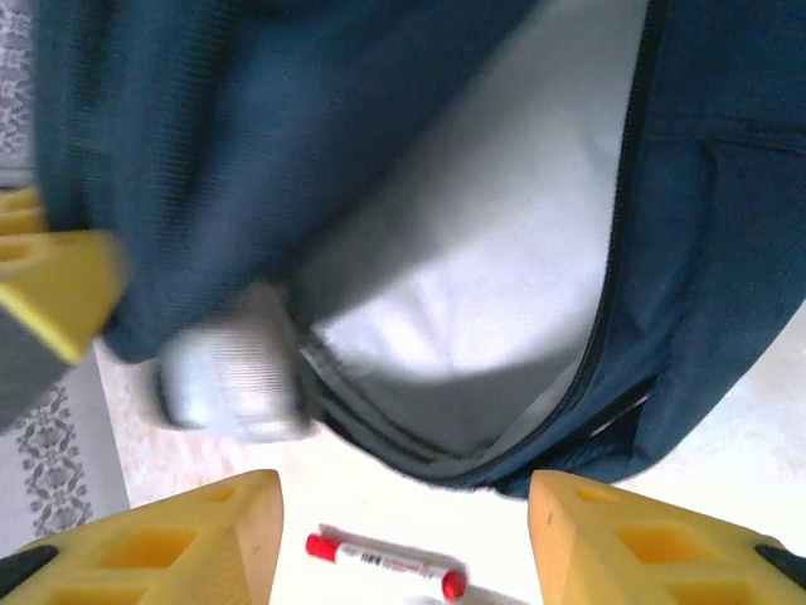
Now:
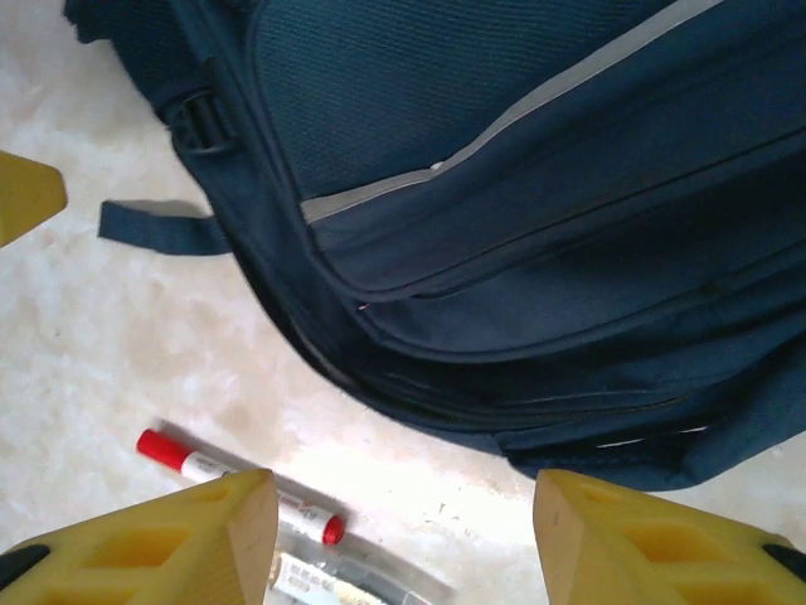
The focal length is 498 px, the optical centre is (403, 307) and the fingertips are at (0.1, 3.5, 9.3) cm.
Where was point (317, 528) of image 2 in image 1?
[436, 586]
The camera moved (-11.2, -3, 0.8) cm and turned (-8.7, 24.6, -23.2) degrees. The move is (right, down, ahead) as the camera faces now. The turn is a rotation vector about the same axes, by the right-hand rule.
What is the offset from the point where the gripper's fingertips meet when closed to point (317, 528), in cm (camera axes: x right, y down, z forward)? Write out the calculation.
Match in image 1: (436, 586)
Lens distortion: small
Without the rotation = (436, 586) rotated by (8.7, -24.6, 23.2) degrees = (118, 465)
Disparity in x = 118 - 317 = -199 px
Pixels from centre = 118 - 403 = -285 px
Depth = (focal length * move right - pixels from centre * move ahead) / disparity = (498 * (-11.2) - (-285) * 0.8) / (-199) = (-5577.6 - (-228)) / (-199) = -5349.6 / (-199) = 26.9 cm
Right of the camera = (x - centre x) * depth / focal length = (317 - 403) * 26.9 / 498 = -4.6 cm
Down from the camera = (y - centre y) * depth / focal length = (528 - 307) * 26.9 / 498 = 11.9 cm
From the fingertips = (right, down, depth) - fingertips = (-4.6, 11.9, 26.9) - (0.1, 3.5, 9.3) = (-4.7, 8.4, 17.6) cm
Would closing now pinch that exact spot? no
